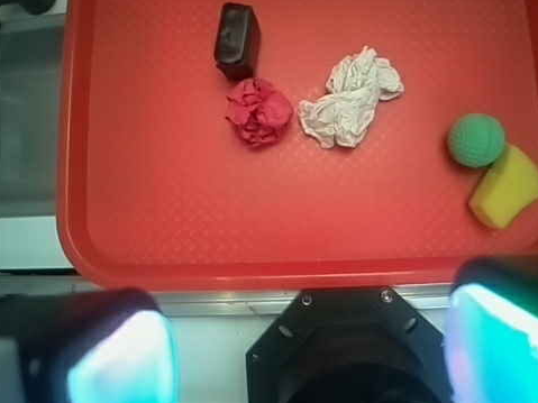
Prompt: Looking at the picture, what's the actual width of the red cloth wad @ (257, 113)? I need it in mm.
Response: That'd be about 52 millimeters.

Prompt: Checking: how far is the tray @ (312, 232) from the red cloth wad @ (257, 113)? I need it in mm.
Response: Best guess: 102 millimeters.

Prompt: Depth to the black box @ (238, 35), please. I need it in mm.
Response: Close to 274 millimeters.

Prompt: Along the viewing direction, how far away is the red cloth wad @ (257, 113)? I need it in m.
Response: Roughly 0.28 meters.

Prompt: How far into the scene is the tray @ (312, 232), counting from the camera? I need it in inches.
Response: The tray @ (312, 232) sits about 12 inches away.

